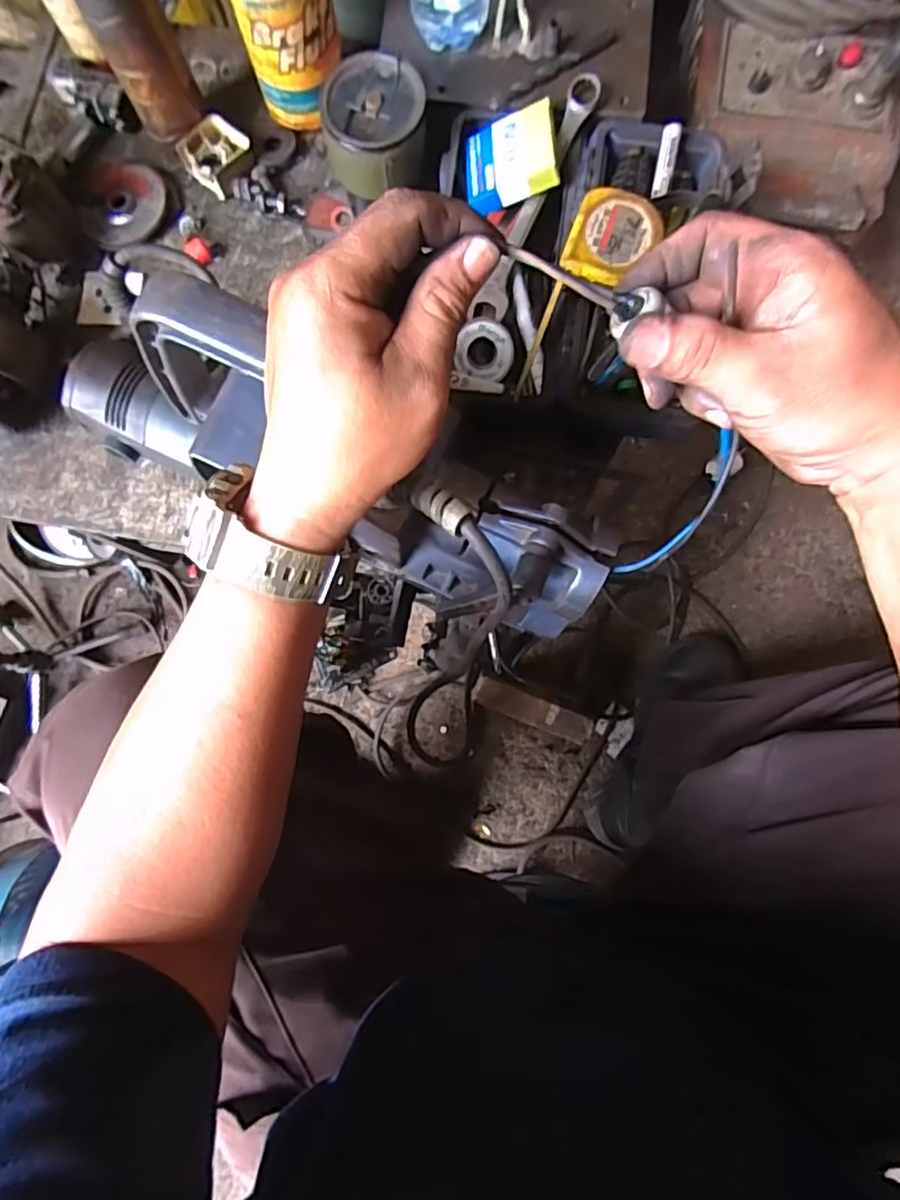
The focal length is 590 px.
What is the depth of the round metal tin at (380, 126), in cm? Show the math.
Opposite edges: (369, 51), (369, 202)
True size ≈ 12.9 cm
Apparent size = 202 - 51 = 151 px
Distance = focal length * true size / apparent size = 590 * 12.9 / 151 = 50.4 cm
